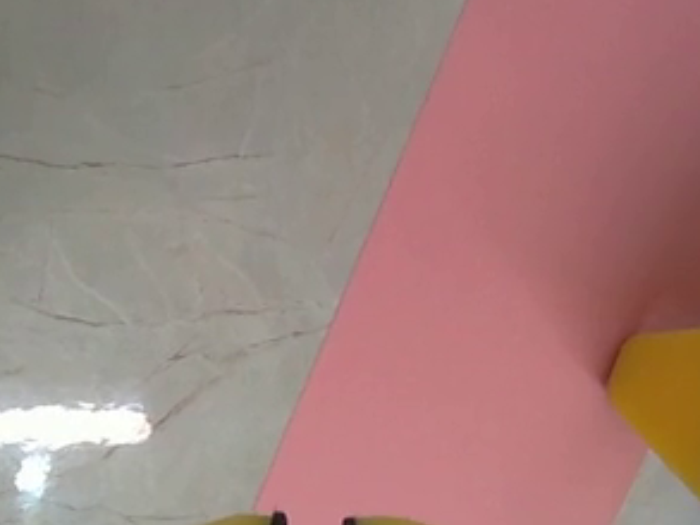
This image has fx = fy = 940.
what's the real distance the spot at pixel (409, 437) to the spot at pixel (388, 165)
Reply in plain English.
Around 6.0 centimetres, point to point.
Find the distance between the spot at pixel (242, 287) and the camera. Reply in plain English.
15.0 centimetres or so.
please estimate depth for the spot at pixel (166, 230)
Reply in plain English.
Depth: 13.7 centimetres.
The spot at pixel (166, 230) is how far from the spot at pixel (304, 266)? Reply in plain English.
2.8 centimetres
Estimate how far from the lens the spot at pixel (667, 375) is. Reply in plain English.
It's 19.0 centimetres away.
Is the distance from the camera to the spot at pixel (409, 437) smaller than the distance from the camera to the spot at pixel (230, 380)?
no
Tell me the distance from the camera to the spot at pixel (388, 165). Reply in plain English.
It's about 15.8 centimetres away.
